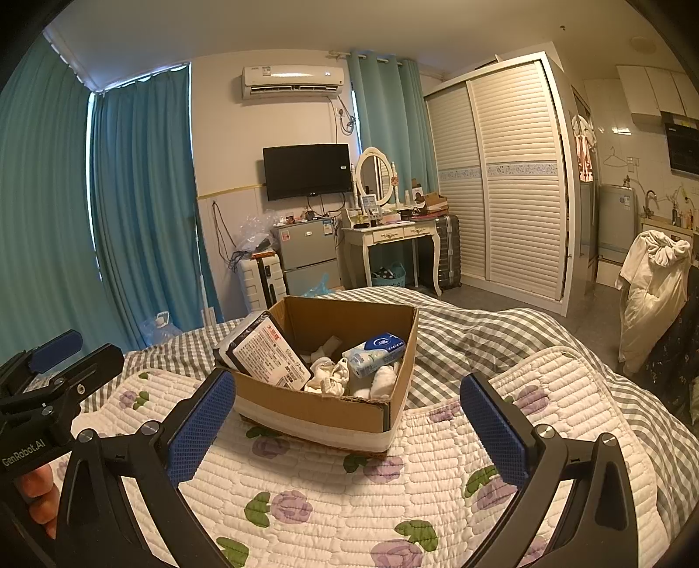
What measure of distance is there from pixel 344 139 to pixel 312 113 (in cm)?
36.8

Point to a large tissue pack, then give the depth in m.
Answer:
(267, 354), 0.301 m

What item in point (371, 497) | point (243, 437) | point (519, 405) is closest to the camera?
point (371, 497)

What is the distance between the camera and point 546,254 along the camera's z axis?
5.370 feet

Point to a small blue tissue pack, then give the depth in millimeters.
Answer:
(378, 350), 329 millimeters

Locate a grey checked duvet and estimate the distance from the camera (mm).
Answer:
(481, 332), 373 mm

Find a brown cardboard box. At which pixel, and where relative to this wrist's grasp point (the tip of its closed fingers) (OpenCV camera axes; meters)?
(315, 409), offset (-0.034, 0.078, 0.120)

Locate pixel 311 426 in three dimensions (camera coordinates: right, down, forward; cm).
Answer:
(-4.0, 14.3, 26.3)

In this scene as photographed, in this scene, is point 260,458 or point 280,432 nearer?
point 260,458

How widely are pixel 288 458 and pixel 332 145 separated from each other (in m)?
2.236

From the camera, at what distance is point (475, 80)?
1594 mm

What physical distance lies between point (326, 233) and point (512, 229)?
1.503m

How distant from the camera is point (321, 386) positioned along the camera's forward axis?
32.0 cm

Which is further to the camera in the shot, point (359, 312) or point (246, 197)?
point (246, 197)

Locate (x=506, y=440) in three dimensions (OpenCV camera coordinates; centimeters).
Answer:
(5.2, 4.8, 6.8)

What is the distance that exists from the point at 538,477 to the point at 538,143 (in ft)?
7.265

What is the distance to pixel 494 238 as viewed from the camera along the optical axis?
208.2cm

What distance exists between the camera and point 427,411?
32.8 centimetres

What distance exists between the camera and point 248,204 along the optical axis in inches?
75.03

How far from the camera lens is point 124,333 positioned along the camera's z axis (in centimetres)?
158.8

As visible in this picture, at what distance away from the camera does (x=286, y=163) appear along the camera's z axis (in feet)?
6.159
